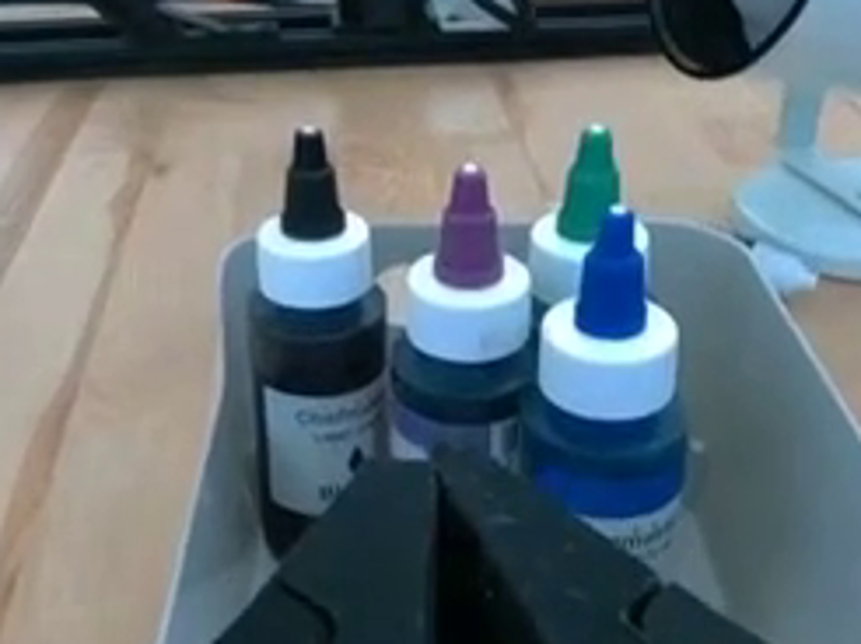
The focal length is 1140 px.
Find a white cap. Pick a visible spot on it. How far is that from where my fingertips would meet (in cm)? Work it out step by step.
Where the fingertips would meet: pixel (427, 481), depth ~ 10.9 cm
White cap: pixel (603, 376), depth ~ 22.2 cm
Ahead = object depth - fingertip depth = 22.2 - 10.9 = 11.3 cm
Right of the fingertips ~ 4.5 cm
Down from the fingertips ~ -0.1 cm
Distance = sqrt(ahead**2 + right**2 + down**2) = sqrt(11.3**2 + 4.5**2 + (-0.1)**2) = 12.2 cm
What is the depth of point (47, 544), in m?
0.33
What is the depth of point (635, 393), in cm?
22.3
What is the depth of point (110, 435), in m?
0.37
